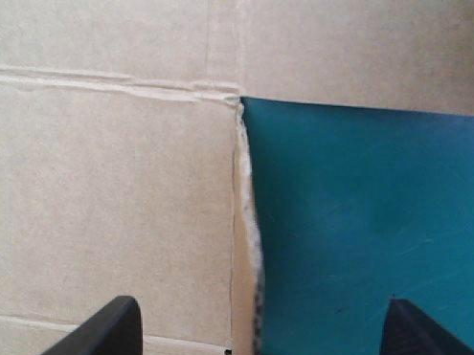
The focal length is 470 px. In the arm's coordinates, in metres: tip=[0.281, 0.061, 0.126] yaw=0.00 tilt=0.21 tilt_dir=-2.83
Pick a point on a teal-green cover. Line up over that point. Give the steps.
Teal-green cover: pixel (433, 210)
Spot straight below the gripper: (287, 247)
Gap right in the image ≈ 0.045 m
Gap up in the image ≈ 0.019 m
Image right, in the arm's axes = (cos(yaw), sin(yaw)) = (cos(0.00), sin(0.00)) = (1.000, 0.000)
Image up, in the arm's axes = (-sin(yaw), cos(yaw)) = (0.000, 1.000)
Move = gap right * image right + gap up * image up = 0.045 * (1.000, 0.000) + 0.019 * (0.000, 1.000) = (0.045, 0.019) m
New position = tip + move = (0.281, 0.061) + (0.045, 0.019) = (0.326, 0.080) m
Distance to move = sqrt(0.045^2 + 0.019^2) = 0.049 m
Lined up before the move (within 0.02 m)? 0.049 >= 0.02, so no
